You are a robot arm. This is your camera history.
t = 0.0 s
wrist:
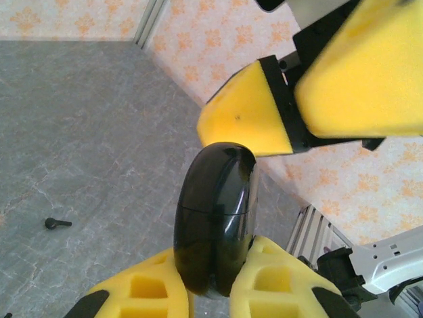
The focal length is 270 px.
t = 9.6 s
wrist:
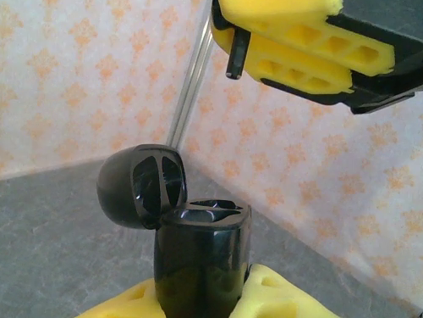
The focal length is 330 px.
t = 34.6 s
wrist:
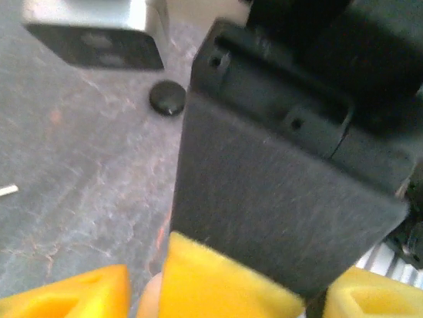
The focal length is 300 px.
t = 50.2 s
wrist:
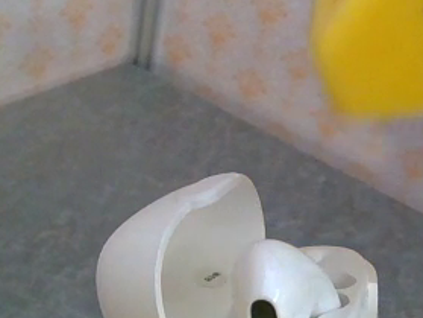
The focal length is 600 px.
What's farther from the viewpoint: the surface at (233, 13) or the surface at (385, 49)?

the surface at (233, 13)

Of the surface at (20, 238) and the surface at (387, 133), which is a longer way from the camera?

the surface at (387, 133)

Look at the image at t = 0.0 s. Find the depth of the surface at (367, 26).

77 millimetres

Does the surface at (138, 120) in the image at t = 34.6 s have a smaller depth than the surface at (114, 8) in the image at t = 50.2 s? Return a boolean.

true

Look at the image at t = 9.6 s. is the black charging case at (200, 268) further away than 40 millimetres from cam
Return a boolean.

true

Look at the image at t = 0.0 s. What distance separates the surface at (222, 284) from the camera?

70 millimetres

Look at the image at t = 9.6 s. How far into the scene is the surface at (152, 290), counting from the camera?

78 millimetres

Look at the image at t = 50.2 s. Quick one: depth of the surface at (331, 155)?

898 millimetres

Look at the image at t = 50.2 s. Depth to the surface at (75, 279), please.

581 millimetres

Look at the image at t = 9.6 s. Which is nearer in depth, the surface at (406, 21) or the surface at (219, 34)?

the surface at (406, 21)

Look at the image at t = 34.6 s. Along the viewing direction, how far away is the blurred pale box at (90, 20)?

88 millimetres

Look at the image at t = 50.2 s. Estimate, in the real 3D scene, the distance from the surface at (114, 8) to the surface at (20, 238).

446 millimetres

